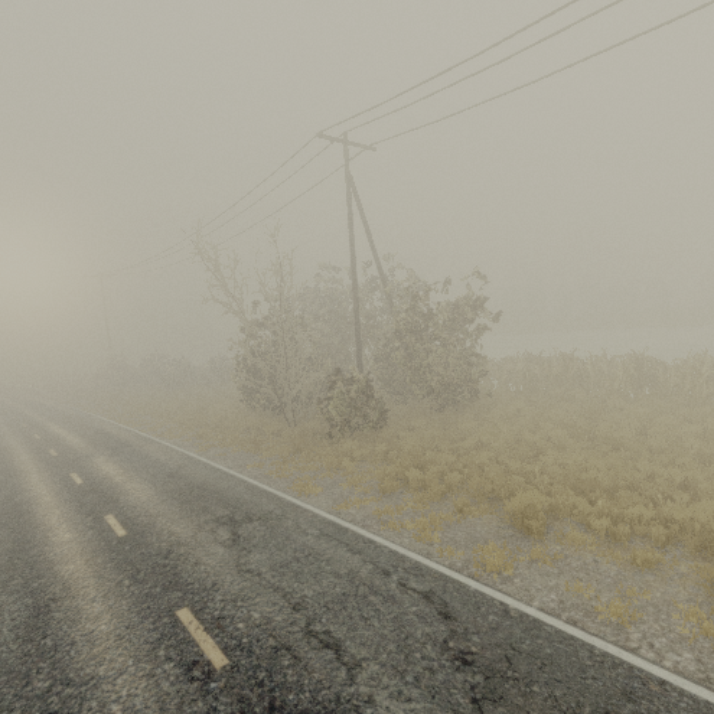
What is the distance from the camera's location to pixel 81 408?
3499cm

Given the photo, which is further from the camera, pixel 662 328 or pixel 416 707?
pixel 662 328

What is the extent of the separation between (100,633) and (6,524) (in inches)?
300

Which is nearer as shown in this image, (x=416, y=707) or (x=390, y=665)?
(x=416, y=707)

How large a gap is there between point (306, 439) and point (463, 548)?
33.8ft

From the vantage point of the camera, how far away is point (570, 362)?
19.9 m

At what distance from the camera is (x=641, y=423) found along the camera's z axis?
14.0 metres

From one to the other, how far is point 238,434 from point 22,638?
1191cm

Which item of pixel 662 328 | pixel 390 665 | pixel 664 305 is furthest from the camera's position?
pixel 664 305

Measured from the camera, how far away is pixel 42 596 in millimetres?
8559

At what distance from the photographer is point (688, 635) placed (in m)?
5.82

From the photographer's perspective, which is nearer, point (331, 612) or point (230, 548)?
point (331, 612)

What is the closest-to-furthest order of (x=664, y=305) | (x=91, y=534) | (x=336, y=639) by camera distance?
(x=336, y=639) < (x=91, y=534) < (x=664, y=305)

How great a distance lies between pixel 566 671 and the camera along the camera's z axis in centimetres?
530

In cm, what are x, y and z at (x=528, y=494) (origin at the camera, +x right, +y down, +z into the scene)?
(349, 279, 918)

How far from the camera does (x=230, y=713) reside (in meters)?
5.32

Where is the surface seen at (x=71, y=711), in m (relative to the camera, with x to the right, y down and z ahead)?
(-3.49, 4.37, 5.73)

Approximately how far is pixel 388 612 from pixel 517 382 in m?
18.3

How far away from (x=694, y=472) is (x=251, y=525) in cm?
993

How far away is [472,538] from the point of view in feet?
29.5

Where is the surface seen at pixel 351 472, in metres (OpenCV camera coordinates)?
(-0.15, 3.44, 13.59)

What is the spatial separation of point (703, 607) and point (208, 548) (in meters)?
8.53
